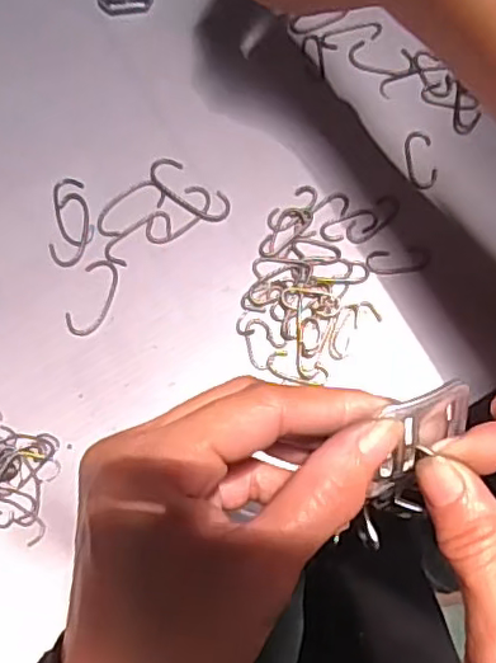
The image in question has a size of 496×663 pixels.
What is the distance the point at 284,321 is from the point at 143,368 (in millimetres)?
75

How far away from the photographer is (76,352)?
0.361m

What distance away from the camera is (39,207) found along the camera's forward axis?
1.252ft

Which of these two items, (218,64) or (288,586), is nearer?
(288,586)

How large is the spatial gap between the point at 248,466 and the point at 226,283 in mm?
156

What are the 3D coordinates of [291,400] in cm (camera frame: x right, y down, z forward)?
(1.2, 1.9, 19.5)

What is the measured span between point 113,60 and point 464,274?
0.223 m

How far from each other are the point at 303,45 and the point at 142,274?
15.9 centimetres

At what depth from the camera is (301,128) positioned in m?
0.395

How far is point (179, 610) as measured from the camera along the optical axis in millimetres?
179

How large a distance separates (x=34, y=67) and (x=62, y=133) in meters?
0.045

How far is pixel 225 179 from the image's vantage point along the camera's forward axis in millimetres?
386

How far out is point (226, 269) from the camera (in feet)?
1.223

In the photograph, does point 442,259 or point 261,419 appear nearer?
point 261,419

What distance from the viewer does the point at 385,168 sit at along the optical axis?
1.278 feet

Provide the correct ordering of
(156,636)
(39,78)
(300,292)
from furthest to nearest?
(39,78), (300,292), (156,636)

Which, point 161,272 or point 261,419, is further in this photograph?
point 161,272

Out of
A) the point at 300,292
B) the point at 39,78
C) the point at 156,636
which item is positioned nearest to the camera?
the point at 156,636

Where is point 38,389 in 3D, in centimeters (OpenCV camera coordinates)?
(-10.4, 2.9, 35.6)

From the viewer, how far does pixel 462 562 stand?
194mm

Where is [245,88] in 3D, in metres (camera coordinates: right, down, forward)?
(-0.001, -0.131, 0.402)

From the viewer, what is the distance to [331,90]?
403mm

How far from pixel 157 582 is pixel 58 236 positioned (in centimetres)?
24.1
